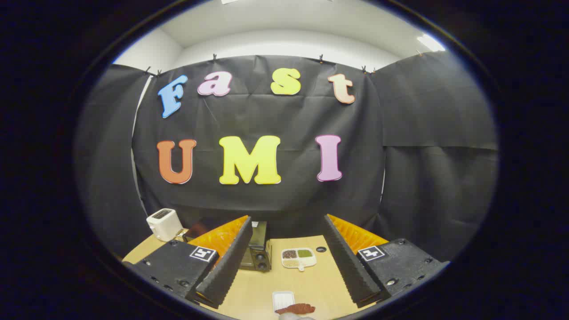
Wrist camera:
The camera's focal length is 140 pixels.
range delta the spot at pixel x=286, y=161 minus the white divided dish at x=298, y=258	29.6cm
